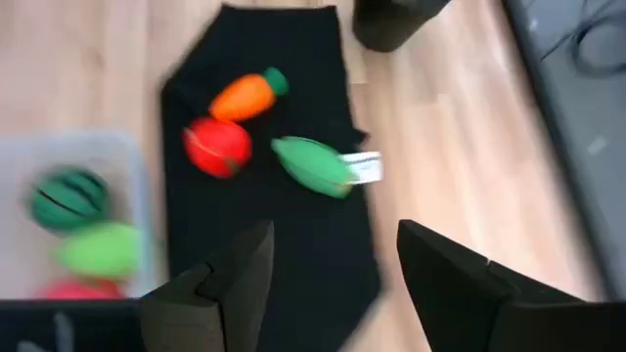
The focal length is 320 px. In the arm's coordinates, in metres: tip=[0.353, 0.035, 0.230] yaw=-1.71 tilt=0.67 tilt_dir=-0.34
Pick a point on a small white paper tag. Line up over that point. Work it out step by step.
Small white paper tag: pixel (364, 162)
Going straight down, the gripper lands at: (284, 263)
Gap right in the picture ≈ 0.091 m
Gap up in the picture ≈ 0.116 m
Picture right, in the arm's axes = (cos(yaw), sin(yaw)) = (cos(-1.71), sin(-1.71)) = (-0.139, -0.990)
Picture up, in the arm's axes = (-sin(yaw), cos(yaw)) = (0.990, -0.139)
Move = gap right × picture right + gap up × picture up = 0.091 × (-0.139, -0.990) + 0.116 × (0.990, -0.139) = (0.102, -0.106) m
Goal = tip + move = (0.353, 0.035) + (0.102, -0.106) = (0.455, -0.071) m
Length of the move = √(0.102² + (-0.106)²) = 0.147 m
Lined up before moving (within 0.02 m)? 0.147 ≥ 0.02, so no
